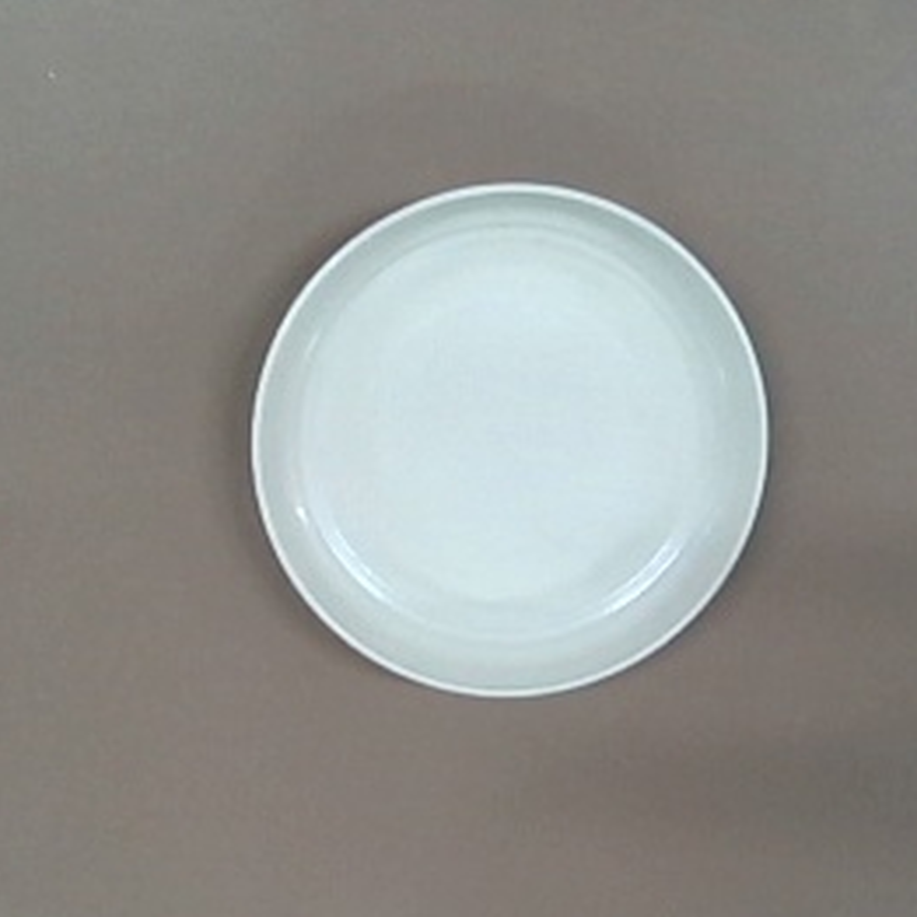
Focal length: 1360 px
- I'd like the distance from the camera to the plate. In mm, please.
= 535
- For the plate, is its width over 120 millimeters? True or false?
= True
